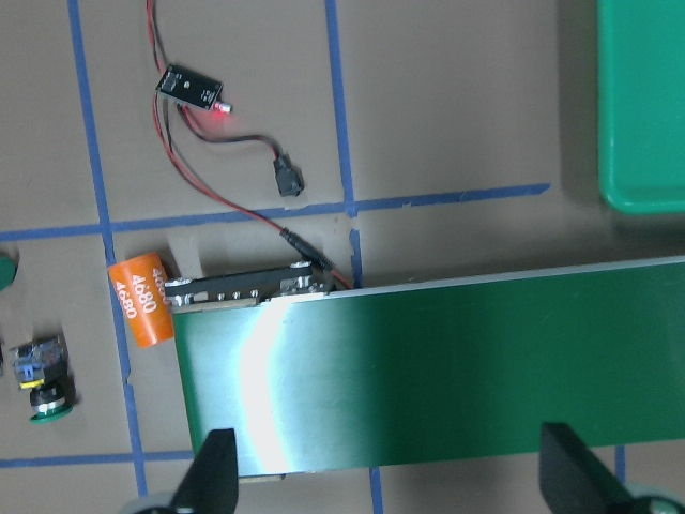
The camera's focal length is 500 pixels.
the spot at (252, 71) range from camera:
462 millimeters
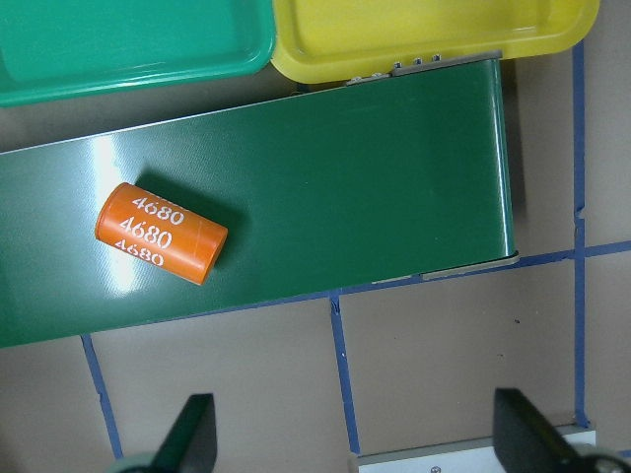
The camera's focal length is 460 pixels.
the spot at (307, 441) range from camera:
484 millimeters
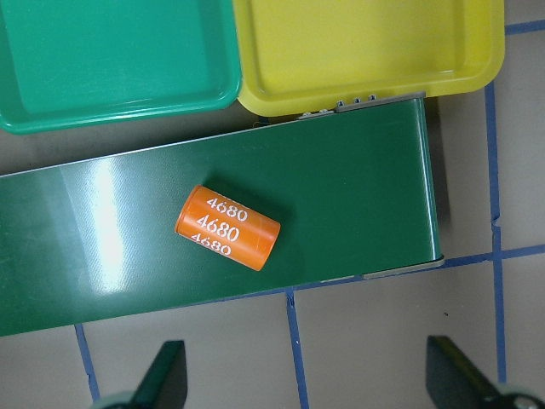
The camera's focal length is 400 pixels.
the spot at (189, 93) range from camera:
404 millimeters
